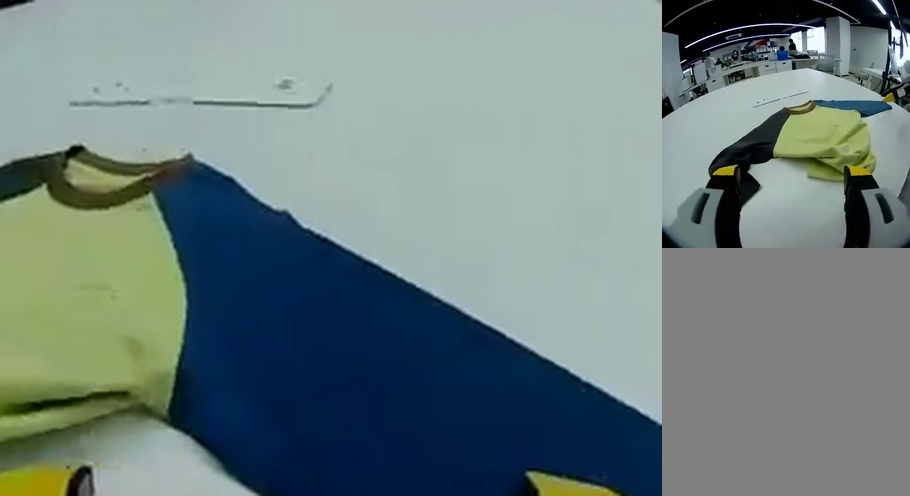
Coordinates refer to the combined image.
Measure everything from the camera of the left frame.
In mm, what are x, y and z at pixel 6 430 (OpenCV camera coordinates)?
(-144, 84, 192)

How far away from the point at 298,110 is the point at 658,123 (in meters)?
0.317

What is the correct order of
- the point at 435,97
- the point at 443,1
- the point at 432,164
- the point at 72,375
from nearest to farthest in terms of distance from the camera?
the point at 72,375
the point at 432,164
the point at 435,97
the point at 443,1

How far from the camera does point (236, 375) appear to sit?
0.772ft

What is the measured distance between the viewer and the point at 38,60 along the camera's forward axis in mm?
662

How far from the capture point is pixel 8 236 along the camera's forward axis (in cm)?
33.6

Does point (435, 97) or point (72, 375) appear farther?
point (435, 97)

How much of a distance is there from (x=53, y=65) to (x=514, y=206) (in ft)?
2.098

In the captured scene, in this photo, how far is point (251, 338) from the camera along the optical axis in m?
0.253

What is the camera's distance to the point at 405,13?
609 mm

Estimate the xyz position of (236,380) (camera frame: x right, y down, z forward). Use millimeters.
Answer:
(-43, 62, 234)

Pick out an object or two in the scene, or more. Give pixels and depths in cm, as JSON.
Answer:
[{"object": "blue sleeve", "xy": [443, 415], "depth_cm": 21.5}]

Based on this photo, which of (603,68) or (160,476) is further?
(603,68)

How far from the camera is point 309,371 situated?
9.35 inches

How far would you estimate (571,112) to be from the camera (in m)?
0.399

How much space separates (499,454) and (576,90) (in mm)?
361

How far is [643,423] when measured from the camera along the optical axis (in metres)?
0.198

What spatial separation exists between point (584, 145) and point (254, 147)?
0.257 meters
